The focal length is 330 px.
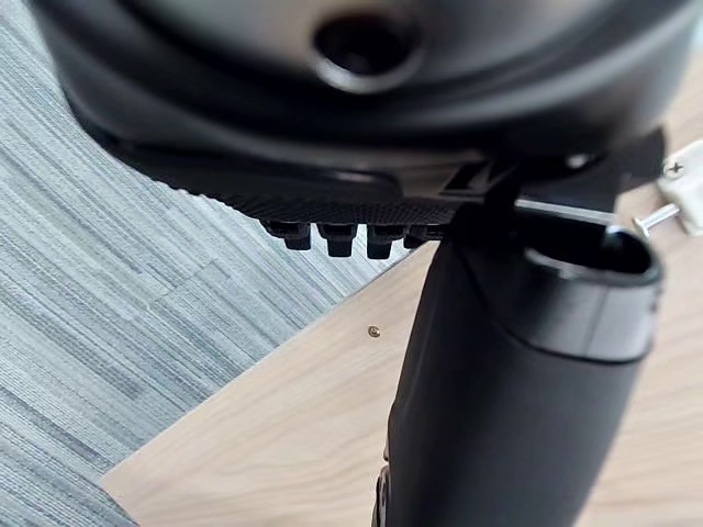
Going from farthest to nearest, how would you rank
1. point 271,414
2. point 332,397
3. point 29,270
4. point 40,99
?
point 40,99, point 29,270, point 271,414, point 332,397

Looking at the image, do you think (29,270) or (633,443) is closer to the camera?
(633,443)

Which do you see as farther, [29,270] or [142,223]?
[142,223]

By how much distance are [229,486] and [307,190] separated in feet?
1.450

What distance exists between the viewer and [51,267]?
640 mm

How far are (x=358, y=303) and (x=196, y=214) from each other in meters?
0.856

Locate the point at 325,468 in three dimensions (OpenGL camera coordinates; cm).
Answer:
(-3.6, -17.0, -29.8)

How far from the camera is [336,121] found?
4.6 cm

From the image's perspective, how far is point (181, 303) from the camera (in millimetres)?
780

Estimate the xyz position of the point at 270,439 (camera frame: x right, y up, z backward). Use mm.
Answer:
(-90, -152, -314)

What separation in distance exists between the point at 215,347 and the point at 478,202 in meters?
0.844

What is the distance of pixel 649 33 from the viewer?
0.038m

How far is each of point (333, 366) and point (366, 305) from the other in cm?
6.2

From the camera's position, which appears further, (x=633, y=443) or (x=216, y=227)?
(x=216, y=227)

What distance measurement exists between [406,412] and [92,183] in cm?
97.7

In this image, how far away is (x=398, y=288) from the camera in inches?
7.89

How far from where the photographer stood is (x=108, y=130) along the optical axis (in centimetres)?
5.4

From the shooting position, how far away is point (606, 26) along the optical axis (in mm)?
37

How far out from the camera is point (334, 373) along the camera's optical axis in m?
0.248

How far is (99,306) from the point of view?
66.5 cm

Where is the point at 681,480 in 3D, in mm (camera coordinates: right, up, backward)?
(174, -110, -177)

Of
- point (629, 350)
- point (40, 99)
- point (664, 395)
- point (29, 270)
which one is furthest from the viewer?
point (40, 99)

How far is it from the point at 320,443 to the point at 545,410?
28.4 centimetres
